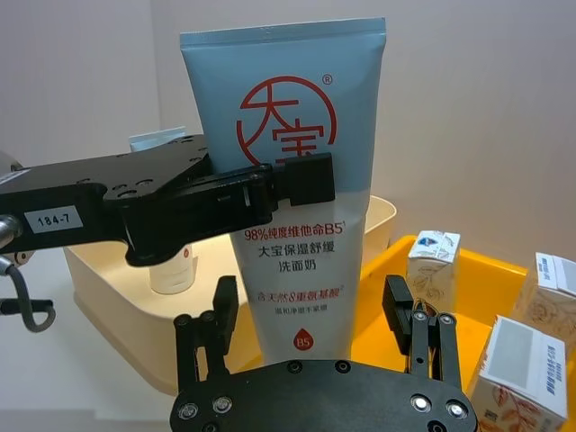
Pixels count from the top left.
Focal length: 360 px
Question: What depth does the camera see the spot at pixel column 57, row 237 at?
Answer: 12.7 cm

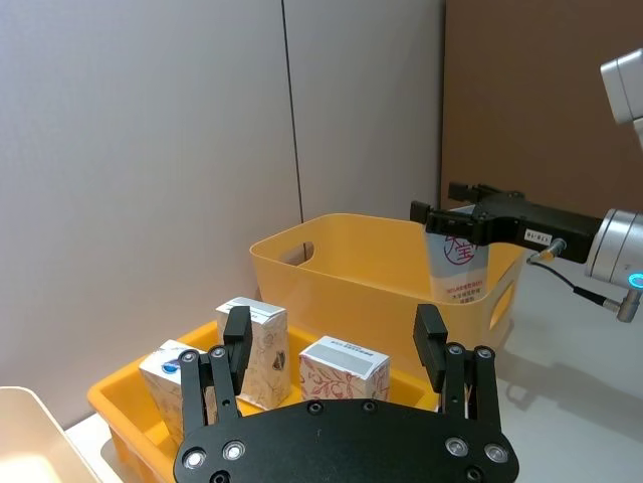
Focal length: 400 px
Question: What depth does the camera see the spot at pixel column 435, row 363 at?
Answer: 15.7 cm

